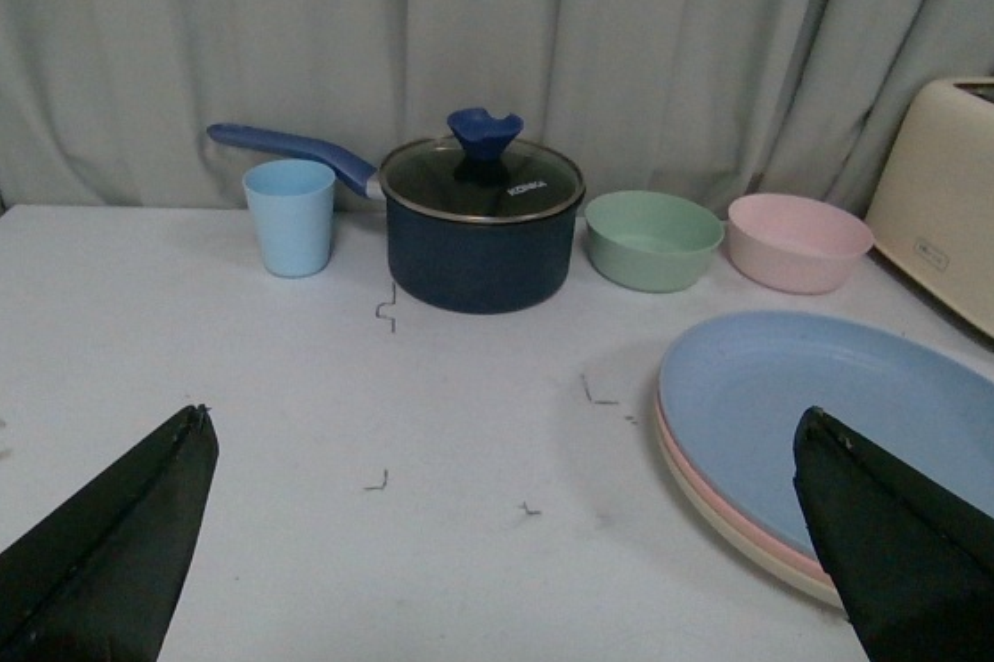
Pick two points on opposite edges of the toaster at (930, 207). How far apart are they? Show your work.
Physical span ≈ 18.1 cm
Endpoints: (930, 82), (930, 292)
Span in pixels = 292 − 82 = 210 px
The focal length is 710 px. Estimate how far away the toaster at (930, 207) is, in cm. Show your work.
Distance = focal length × physical span ÷ span in pixels = 710 × 18.1 ÷ 210 = 61.2 cm
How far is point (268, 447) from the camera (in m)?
0.447
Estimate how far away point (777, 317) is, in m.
0.511
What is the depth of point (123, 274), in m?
0.614
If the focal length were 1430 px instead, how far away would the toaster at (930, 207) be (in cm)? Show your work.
Distance = focal length × physical span ÷ span in pixels = 1430 × 18.1 ÷ 210 = 123.3 cm
